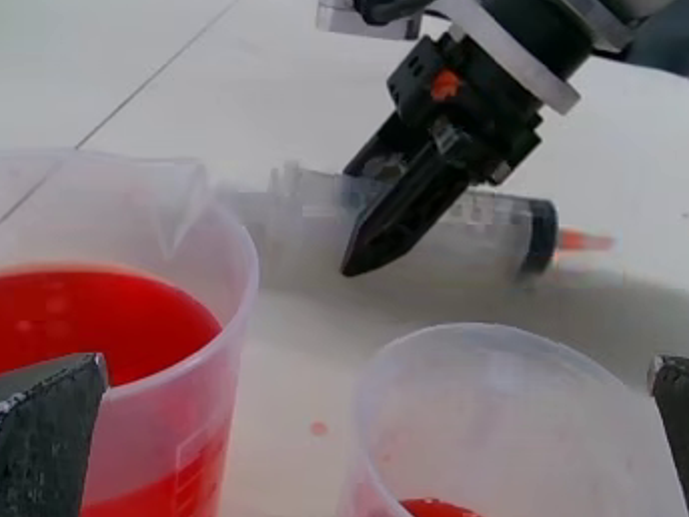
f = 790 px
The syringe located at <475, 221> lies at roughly 13.7in from the camera.
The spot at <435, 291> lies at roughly 13.5in from the camera.
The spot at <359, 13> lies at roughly 13.6in from the camera.
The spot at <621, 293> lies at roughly 14.6in from the camera.
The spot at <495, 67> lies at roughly 12.2in from the camera.
